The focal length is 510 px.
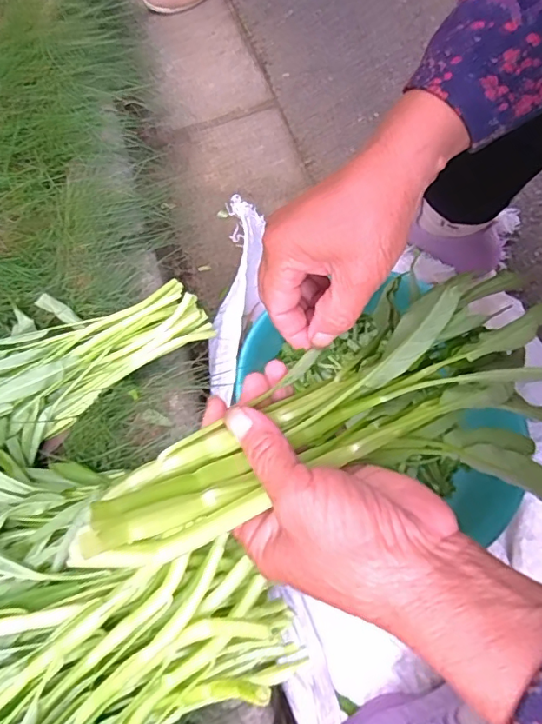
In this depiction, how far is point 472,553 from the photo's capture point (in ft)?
0.789

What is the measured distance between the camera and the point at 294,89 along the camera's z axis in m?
0.818

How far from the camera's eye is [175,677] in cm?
44.6

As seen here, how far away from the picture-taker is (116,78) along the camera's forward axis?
676 millimetres

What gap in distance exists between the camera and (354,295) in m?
0.273

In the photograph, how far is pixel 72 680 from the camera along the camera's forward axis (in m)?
0.432

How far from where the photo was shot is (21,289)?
0.635 metres

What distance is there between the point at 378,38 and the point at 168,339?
0.695 meters

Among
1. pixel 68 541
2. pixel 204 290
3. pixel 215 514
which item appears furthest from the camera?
pixel 204 290

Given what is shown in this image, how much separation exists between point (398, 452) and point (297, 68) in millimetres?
769

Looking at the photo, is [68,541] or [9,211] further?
[9,211]

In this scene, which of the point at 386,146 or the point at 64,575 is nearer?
the point at 386,146

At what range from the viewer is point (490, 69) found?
0.240 m

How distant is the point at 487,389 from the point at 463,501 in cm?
25.4

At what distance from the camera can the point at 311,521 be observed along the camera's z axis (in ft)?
0.755

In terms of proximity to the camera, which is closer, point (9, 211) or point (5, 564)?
point (5, 564)

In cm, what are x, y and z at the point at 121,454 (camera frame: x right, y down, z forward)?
(-15.5, 8.5, 54.2)

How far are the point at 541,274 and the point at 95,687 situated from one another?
0.684 metres

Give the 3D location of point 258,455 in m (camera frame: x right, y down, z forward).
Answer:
(-0.007, 0.039, 0.256)

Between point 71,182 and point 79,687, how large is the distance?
19.87 inches

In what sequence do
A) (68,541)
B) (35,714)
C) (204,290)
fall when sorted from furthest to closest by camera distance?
(204,290) > (68,541) > (35,714)

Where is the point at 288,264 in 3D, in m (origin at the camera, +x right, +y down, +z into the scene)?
(0.009, -0.056, 0.272)

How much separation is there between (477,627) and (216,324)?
444 millimetres
